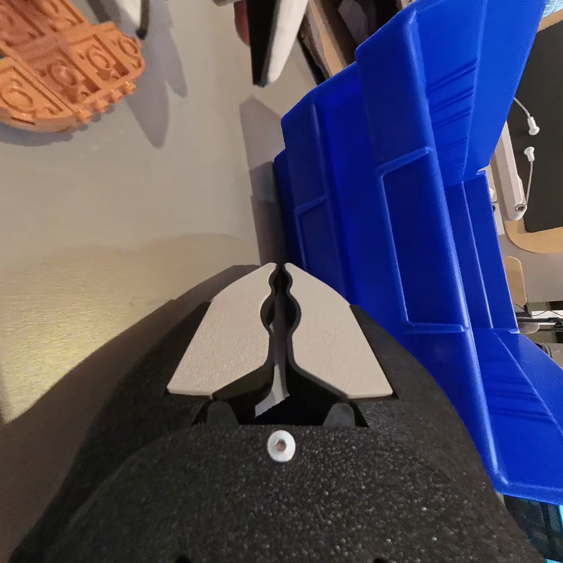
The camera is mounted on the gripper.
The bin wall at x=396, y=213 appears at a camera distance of 110 mm.
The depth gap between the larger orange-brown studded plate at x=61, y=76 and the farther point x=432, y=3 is 26 mm.
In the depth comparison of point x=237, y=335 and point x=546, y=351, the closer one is point x=237, y=335.
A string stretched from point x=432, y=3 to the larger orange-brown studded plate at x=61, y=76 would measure 146 mm.
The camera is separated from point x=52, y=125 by 73 mm.
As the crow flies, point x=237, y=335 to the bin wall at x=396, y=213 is 90 mm.
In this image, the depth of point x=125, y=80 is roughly 86 mm.
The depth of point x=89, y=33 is 80 mm.
